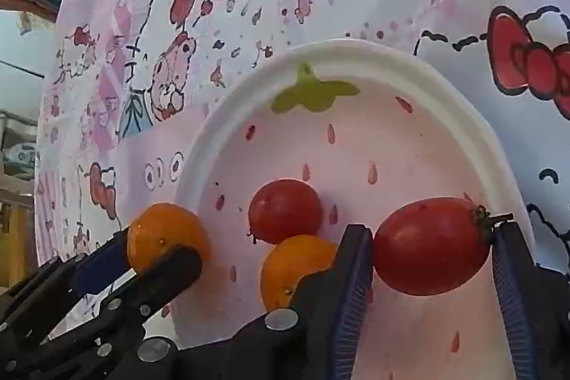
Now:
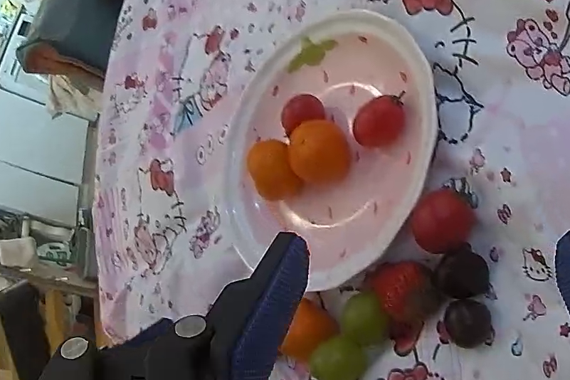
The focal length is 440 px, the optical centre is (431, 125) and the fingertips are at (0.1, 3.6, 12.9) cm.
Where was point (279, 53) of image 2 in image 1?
[263, 75]
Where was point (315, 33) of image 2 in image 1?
[321, 63]
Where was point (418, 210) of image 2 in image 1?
out of view
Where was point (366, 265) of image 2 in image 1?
out of view
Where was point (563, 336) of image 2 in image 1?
out of view
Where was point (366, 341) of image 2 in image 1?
out of view
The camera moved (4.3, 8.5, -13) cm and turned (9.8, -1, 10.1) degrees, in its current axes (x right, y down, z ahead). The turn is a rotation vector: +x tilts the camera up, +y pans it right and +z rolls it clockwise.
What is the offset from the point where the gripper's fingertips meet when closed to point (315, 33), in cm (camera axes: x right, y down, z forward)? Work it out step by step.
Match in image 1: (321, 63)
Lens distortion: small
Without the rotation = (321, 63) rotated by (-9.8, 1, -10.1) degrees = (327, 158)
Shift in y = 158 - 33 = 125 px
Pixels from centre = 158 - 125 = 33 px
Depth = (focal length * move down - pixels from centre * move ahead) / shift = (440 * 8.5 - 33 * (-13)) / 125 = (3740 - (-429)) / 125 = 4169 / 125 = 33.4 cm
Right of the camera: about -9.2 cm
Down from the camera: about -7.3 cm
Offset = (right, down, depth) - fingertips = (-9.2, -7.3, 33.4) - (0.1, 3.6, 12.9) = (-9.3, -10.9, 20.5) cm
Between the fingers? no
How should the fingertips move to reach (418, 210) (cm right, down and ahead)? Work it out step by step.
Match in image 1: out of view, so can't triangulate
Depth by eye: about 22.6 cm
Right of the camera = (x - centre x) * depth / focal length = (418 - 431) * 22.6 / 440 = -0.7 cm
Down from the camera = (y - centre y) * depth / focal length = (210 - 125) * 22.6 / 440 = 4.4 cm
Offset = (right, down, depth) - fingertips = (-0.7, 4.4, 22.6) - (0.1, 3.6, 12.9) = (-0.8, 0.8, 9.7) cm
Between the fingers? no
